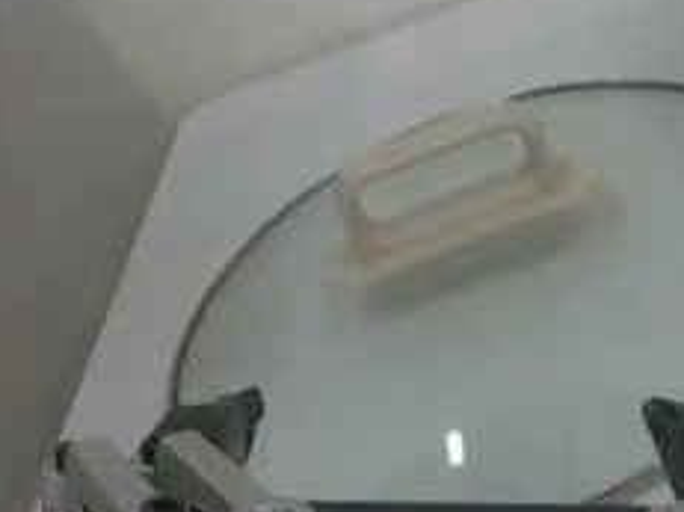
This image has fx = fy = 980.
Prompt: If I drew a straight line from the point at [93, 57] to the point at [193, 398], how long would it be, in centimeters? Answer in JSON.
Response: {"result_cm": 36.3}

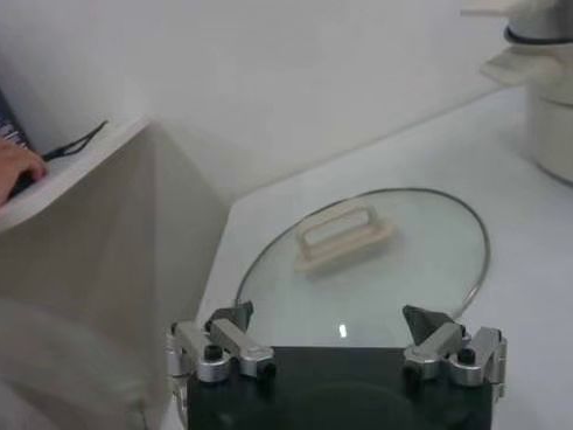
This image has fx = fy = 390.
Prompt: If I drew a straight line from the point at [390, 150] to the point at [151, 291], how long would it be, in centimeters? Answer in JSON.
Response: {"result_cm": 58.4}

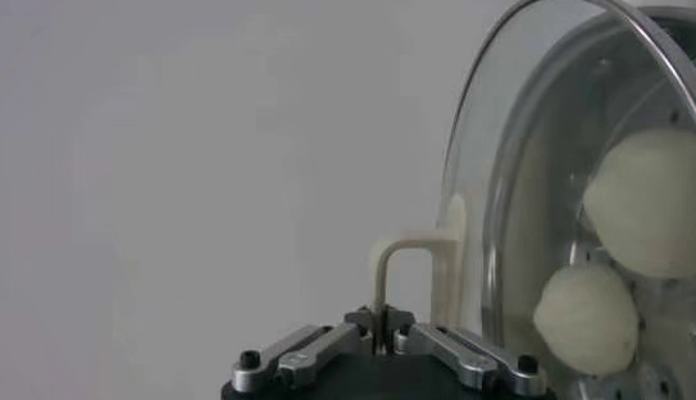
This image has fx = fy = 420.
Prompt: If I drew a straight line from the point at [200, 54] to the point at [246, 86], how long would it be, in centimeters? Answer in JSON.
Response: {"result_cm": 6.5}

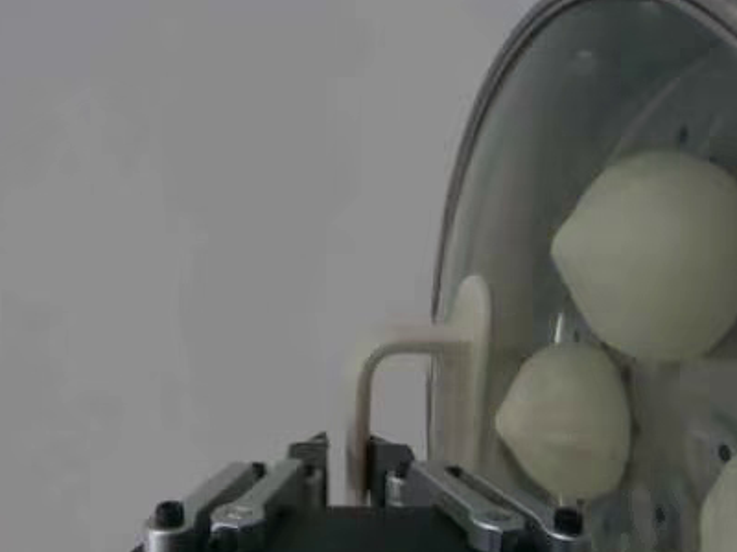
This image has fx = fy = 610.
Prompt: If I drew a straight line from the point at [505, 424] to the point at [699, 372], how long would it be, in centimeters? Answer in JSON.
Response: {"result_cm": 8.6}

